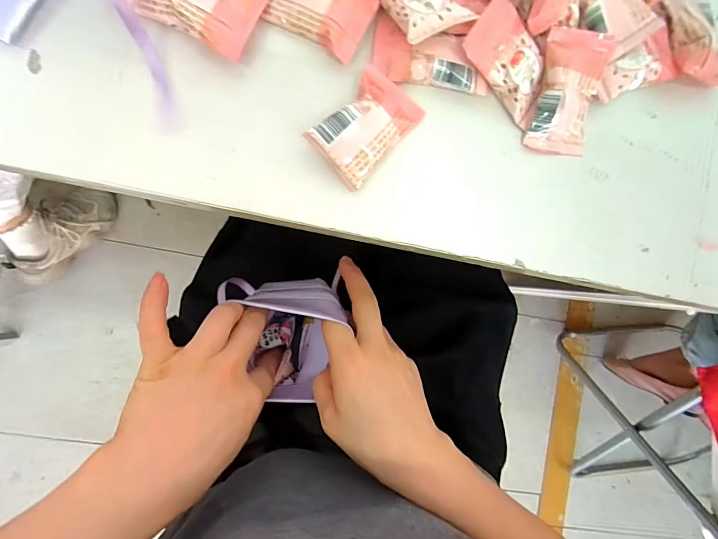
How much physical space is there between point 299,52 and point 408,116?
7.5 cm

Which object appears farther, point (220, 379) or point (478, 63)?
point (220, 379)

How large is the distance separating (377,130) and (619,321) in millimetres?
1103

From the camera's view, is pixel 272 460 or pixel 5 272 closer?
pixel 272 460

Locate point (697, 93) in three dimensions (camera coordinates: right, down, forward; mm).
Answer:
(225, -117, 257)

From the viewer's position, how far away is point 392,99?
0.226 metres

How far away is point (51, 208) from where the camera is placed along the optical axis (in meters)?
0.779

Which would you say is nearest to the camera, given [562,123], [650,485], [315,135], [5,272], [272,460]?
[315,135]

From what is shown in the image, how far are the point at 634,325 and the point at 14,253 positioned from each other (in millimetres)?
1430

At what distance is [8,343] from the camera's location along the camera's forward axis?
853mm

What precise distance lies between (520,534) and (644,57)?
1.056 ft

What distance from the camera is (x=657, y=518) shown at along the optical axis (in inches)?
41.18

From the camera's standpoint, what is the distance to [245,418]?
0.818 feet

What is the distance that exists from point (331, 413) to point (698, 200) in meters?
0.288

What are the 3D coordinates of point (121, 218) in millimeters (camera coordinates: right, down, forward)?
(-543, -115, 883)

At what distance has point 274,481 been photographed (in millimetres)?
278

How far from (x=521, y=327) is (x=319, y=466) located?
0.846 m

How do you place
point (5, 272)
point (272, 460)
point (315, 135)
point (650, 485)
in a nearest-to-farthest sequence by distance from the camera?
1. point (315, 135)
2. point (272, 460)
3. point (5, 272)
4. point (650, 485)

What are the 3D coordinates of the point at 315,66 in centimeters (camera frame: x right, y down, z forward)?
(-2.6, -12.1, 23.1)

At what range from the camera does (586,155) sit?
0.829 feet

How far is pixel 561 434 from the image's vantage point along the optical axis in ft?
3.315

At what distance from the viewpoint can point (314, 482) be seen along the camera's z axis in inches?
10.76

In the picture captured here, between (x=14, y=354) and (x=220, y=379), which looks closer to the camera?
(x=220, y=379)
